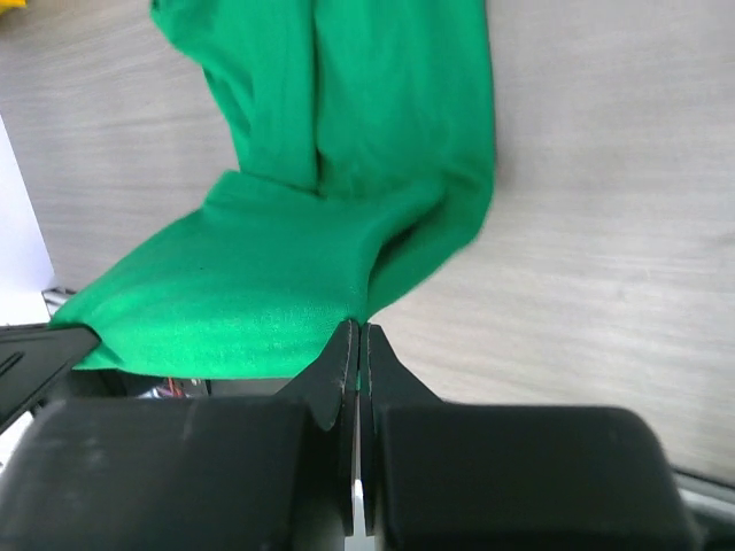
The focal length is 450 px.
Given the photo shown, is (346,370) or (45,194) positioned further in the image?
(45,194)

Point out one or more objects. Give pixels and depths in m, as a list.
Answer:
- cloth (263,310): 0.181 m

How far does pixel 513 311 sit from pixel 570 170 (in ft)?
0.325

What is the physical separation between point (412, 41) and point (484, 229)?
0.123 m

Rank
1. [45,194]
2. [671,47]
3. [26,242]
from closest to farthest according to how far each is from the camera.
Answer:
[671,47] → [45,194] → [26,242]

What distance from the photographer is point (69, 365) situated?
0.254 metres

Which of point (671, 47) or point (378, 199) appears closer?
point (671, 47)

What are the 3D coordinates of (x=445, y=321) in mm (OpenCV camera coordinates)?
(57, 35, 337)

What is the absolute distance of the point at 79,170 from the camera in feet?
1.790

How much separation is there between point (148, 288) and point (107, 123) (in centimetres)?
35.2

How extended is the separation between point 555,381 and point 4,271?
0.794 metres

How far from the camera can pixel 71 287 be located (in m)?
0.673

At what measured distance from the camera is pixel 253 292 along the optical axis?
0.623 ft

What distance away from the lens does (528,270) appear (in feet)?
0.946

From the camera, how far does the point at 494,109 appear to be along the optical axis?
266 mm

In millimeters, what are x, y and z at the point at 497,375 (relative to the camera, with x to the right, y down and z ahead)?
(94, 74, 329)

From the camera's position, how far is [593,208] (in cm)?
25.6

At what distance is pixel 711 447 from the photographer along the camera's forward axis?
26.5 cm
